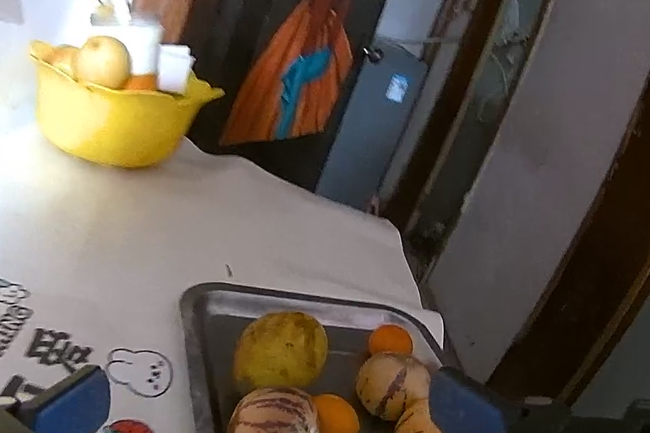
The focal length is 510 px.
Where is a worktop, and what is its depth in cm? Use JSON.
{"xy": [101, 225], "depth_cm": 41.6}
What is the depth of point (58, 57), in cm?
48.1
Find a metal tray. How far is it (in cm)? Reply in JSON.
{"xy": [197, 355], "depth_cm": 29.9}
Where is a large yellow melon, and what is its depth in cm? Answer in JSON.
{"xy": [280, 350], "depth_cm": 28.0}
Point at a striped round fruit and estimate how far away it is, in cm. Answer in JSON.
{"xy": [273, 432], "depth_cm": 22.8}
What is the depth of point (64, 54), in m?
0.48
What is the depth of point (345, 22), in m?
1.23
